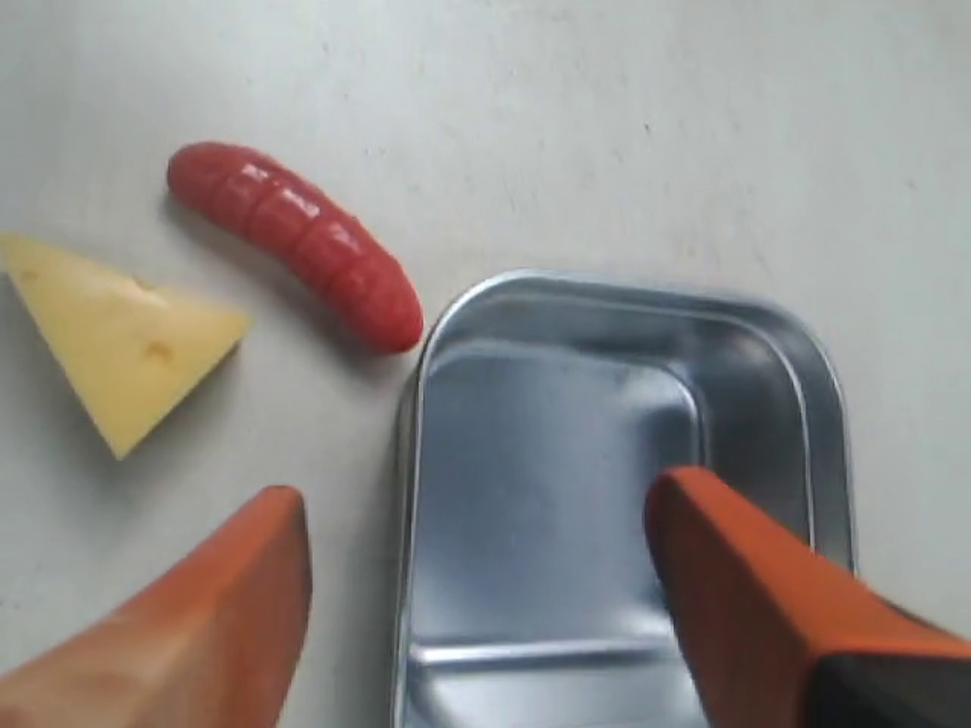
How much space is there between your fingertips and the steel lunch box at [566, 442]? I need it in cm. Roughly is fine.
16 cm

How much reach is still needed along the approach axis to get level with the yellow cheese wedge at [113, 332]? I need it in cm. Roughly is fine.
9 cm

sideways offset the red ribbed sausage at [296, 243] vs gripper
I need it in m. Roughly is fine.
left by 0.06 m

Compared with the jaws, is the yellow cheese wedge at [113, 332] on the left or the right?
left

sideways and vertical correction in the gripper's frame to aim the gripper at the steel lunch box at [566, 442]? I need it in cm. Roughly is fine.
right by 3 cm; down by 6 cm

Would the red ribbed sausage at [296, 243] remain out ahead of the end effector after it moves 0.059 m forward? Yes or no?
yes

